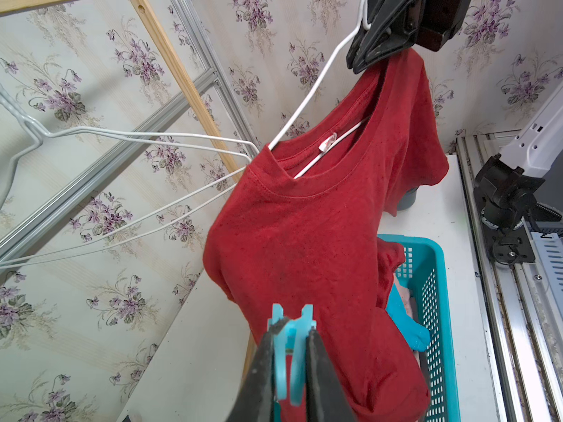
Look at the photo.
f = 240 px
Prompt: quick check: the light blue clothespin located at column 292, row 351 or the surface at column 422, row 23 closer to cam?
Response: the light blue clothespin located at column 292, row 351

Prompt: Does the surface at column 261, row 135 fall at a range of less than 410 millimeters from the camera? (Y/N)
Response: N

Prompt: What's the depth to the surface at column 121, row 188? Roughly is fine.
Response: approx. 604 millimeters

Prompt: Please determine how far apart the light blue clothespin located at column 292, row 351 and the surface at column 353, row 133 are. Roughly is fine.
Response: approx. 203 millimeters

